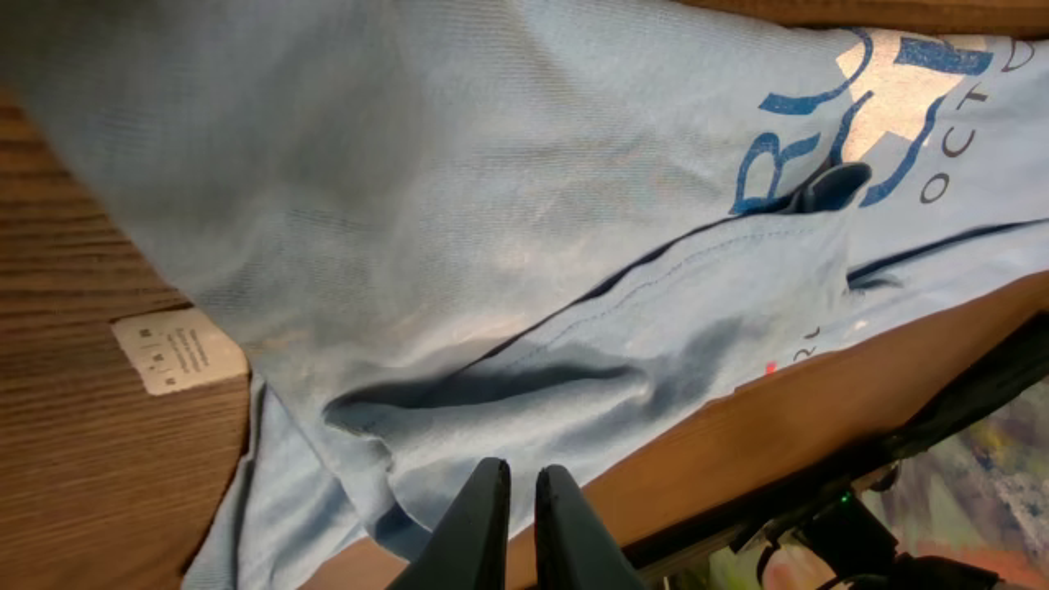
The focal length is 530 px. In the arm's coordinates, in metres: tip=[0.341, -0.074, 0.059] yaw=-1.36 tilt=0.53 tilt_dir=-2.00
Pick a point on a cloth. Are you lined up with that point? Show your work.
Cloth: pixel (456, 190)
Spot straight below the gripper: (414, 261)
Gap right in the image: about 0.014 m
Gap up in the image: about 0.017 m
Image right, in the arm's axes = (cos(yaw), sin(yaw)) = (cos(-1.36), sin(-1.36)) = (0.209, -0.978)
Image up, in the arm's axes = (-sin(yaw), cos(yaw)) = (0.978, 0.209)
Move = gap right * image right + gap up * image up = 0.014 * (0.209, -0.978) + 0.017 * (0.978, 0.209) = (0.020, -0.010) m
Target = tip + move = (0.341, -0.074) + (0.020, -0.010) = (0.361, -0.084) m
Length of the move = sqrt(0.020^2 + (-0.010)^2) = 0.022 m
Lined up (within 0.02 m)? 0.022 >= 0.02, so no
